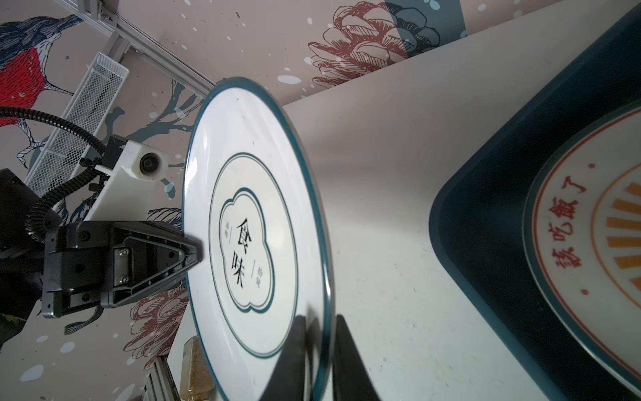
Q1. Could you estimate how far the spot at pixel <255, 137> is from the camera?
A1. 11.6 cm

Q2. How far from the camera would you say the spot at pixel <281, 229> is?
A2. 11.6 cm

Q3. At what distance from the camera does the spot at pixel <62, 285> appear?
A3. 16.7 cm

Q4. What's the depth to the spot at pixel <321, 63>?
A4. 47.1 cm

